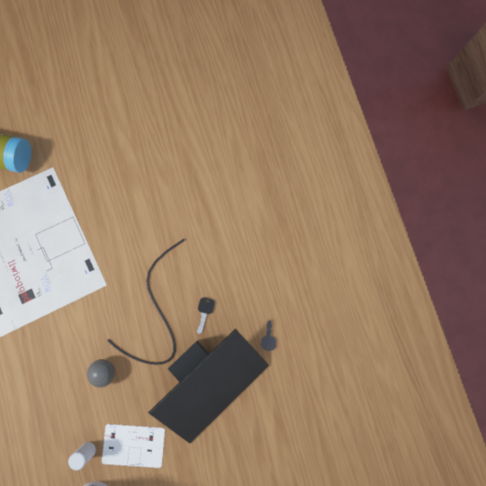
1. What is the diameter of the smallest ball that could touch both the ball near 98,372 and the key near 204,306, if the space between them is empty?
13.0 cm.
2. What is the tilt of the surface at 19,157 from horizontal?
90 degrees.
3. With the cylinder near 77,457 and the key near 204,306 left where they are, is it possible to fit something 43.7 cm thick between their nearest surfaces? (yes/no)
No.
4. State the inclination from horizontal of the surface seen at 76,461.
0 degrees.
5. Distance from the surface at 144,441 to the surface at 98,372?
12.5 cm.
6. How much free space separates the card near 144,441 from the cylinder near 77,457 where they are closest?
1.1 cm.
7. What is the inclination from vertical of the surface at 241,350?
51 degrees.
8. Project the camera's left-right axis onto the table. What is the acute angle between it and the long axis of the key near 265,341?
86 degrees.
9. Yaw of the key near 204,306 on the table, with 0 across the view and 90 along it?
76 degrees.
